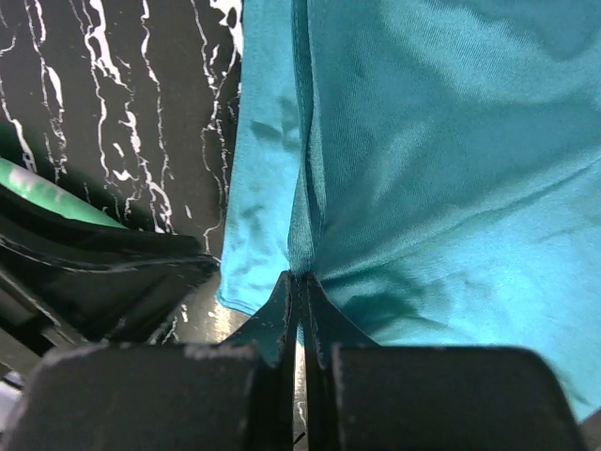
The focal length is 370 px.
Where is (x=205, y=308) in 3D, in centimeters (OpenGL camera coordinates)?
(-8.5, -6.8, -31.4)

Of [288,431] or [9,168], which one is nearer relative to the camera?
[288,431]

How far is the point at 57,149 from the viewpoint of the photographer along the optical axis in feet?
0.972

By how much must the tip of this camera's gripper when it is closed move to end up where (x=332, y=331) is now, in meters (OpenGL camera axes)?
(0.008, -0.004, 0.064)

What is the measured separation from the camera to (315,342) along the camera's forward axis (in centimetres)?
7.8

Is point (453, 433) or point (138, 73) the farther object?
point (138, 73)

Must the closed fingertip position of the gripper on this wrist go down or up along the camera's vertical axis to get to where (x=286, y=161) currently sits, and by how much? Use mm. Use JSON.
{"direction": "up", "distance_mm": 60}

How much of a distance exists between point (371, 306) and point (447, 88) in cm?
13.4

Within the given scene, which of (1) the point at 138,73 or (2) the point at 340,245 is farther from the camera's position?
(1) the point at 138,73

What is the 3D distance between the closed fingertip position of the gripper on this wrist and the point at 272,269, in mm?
114

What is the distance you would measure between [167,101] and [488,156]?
0.631 ft

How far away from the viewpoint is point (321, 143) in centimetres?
17.7

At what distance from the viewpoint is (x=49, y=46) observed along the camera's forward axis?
9.93 inches

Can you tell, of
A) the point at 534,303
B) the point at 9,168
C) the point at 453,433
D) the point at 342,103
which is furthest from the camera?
the point at 9,168

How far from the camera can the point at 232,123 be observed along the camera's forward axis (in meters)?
0.224

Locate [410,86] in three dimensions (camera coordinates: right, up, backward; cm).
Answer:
(5.1, 6.8, -17.5)

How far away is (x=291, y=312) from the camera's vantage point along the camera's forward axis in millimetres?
99

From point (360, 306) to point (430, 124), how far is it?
11.7 centimetres

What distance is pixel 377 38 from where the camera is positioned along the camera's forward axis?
168 millimetres

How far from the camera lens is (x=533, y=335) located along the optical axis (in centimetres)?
21.1

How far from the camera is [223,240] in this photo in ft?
0.885

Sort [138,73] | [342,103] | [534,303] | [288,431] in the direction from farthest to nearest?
[138,73] > [534,303] > [342,103] > [288,431]

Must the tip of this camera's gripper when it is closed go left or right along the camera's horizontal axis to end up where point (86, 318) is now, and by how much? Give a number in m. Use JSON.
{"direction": "left", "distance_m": 0.105}

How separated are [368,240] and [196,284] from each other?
109 millimetres

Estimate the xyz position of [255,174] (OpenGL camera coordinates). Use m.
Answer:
(-0.031, 0.035, -0.232)

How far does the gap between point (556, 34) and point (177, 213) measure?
24.5 centimetres

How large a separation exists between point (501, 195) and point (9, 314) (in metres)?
0.230
